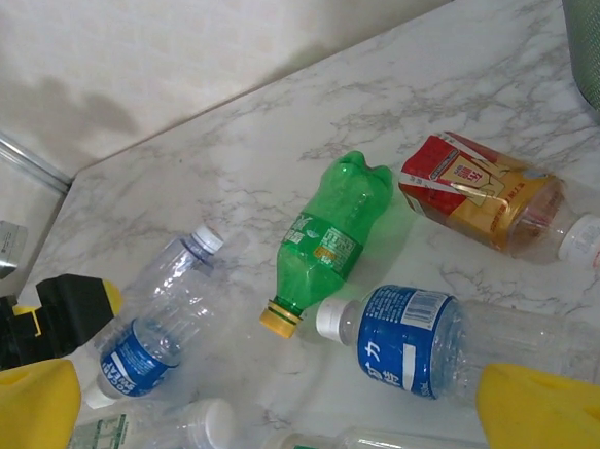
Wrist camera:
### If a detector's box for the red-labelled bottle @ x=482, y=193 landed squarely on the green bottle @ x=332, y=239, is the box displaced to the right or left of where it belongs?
left

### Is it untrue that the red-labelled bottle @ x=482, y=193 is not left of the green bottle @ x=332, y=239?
no

